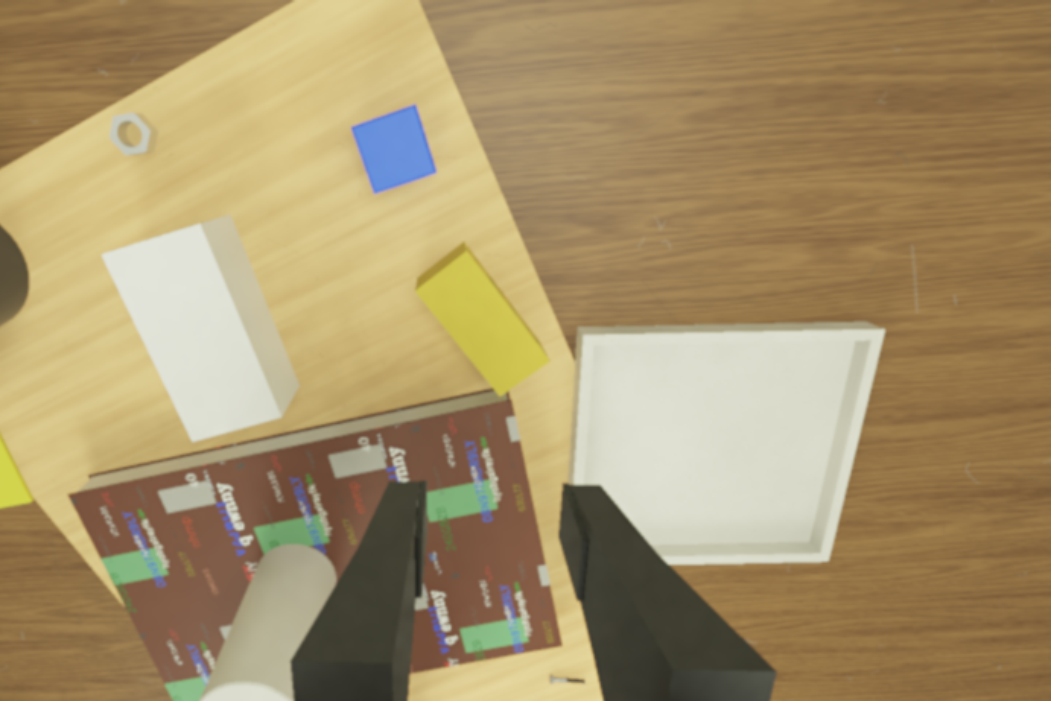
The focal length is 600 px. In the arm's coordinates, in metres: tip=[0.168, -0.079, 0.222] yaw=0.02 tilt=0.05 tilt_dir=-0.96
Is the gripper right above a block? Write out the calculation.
Block: pixel (481, 320)
Going straight down, the gripper lands at: (466, 330)
Offset right in the picture ≈ 0.007 m
Offset up in the picture ≈ 0.005 m
Picture right, in the arm's axes = (cos(yaw), sin(yaw)) = (cos(0.02), sin(0.02)) = (1.000, 0.020)
Picture up, in the arm's axes = (-sin(yaw), cos(yaw)) = (-0.020, 1.000)
Move = offset right × picture right + offset up × picture up = 0.007 × (1.000, 0.020) + 0.005 × (-0.020, 1.000) = (0.007, 0.005) m
Target = tip + move = (0.168, -0.079) + (0.007, 0.005) = (0.175, -0.074) m
Distance to move = √(0.007² + 0.005²) = 0.009 m
Lined up (within 0.02 m)? 0.009 < 0.02, so yes
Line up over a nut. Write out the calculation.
Nut: pixel (122, 137)
Going straight down, the gripper lands at: (466, 330)
Offset right in the picture ≈ -0.151 m
Offset up in the picture ≈ 0.079 m
Picture right, in the arm's axes = (cos(yaw), sin(yaw)) = (cos(0.02), sin(0.02)) = (1.000, 0.020)
Picture up, in the arm's axes = (-sin(yaw), cos(yaw)) = (-0.020, 1.000)
Move = offset right × picture right + offset up × picture up = -0.151 × (1.000, 0.020) + 0.079 × (-0.020, 1.000) = (-0.153, 0.076) m
Target = tip + move = (0.168, -0.079) + (-0.153, 0.076) = (0.015, -0.003) m
Distance to move = √((-0.153)² + 0.076²) = 0.171 m
Lined up before the move (within 0.02 m)? 0.171 ≥ 0.02, so no
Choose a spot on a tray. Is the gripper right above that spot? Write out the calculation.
Tray: pixel (724, 432)
Going straight down, the gripper lands at: (466, 330)
Offset right in the picture ≈ 0.140 m
Offset up in the picture ≈ -0.063 m
Picture right, in the arm's axes = (cos(yaw), sin(yaw)) = (cos(0.02), sin(0.02)) = (1.000, 0.020)
Picture up, in the arm's axes = (-sin(yaw), cos(yaw)) = (-0.020, 1.000)
Move = offset right × picture right + offset up × picture up = 0.140 × (1.000, 0.020) + (-0.063) × (-0.020, 1.000) = (0.141, -0.060) m
Target = tip + move = (0.168, -0.079) + (0.141, -0.060) = (0.309, -0.139) m
Distance to move = √(0.141² + (-0.060)²) = 0.153 m
Lined up (within 0.02 m)? 0.153 ≥ 0.02, so no
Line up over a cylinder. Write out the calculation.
Cylinder: pixel (266, 642)
Going straight down, the gripper lands at: (466, 330)
Offset right in the picture ≈ -0.084 m
Offset up in the picture ≈ -0.122 m
Picture right, in the arm's axes = (cos(yaw), sin(yaw)) = (cos(0.02), sin(0.02)) = (1.000, 0.020)
Picture up, in the arm's axes = (-sin(yaw), cos(yaw)) = (-0.020, 1.000)
Move = offset right × picture right + offset up × picture up = -0.084 × (1.000, 0.020) + (-0.122) × (-0.020, 1.000) = (-0.082, -0.124) m
Target = tip + move = (0.168, -0.079) + (-0.082, -0.124) = (0.086, -0.203) m
Distance to move = √((-0.082)² + (-0.124)²) = 0.149 m
Lined up before the move (within 0.02 m)? 0.149 ≥ 0.02, so no
